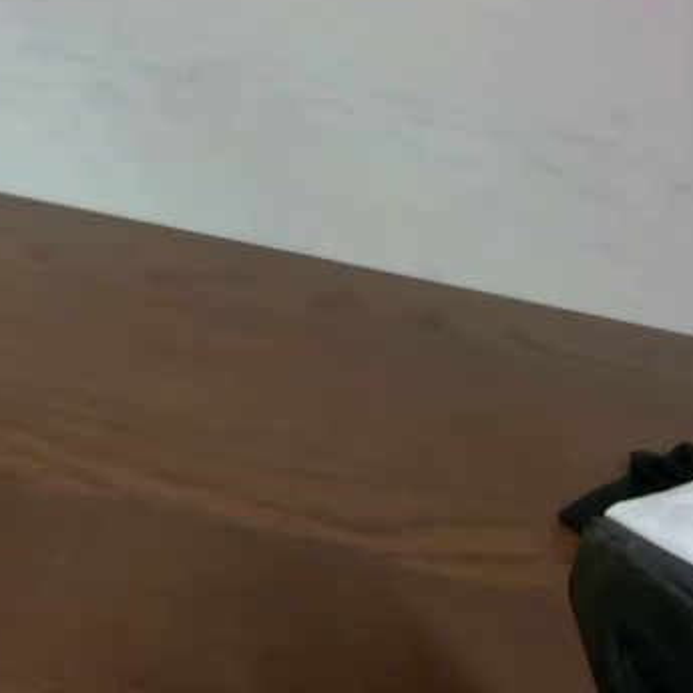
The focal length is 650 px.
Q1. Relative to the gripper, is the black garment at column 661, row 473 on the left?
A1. no

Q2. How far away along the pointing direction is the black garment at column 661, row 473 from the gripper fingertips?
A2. The black garment at column 661, row 473 is 231 millimetres ahead.

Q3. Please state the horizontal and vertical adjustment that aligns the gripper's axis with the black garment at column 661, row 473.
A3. Move 232 millimetres right and 157 millimetres down.

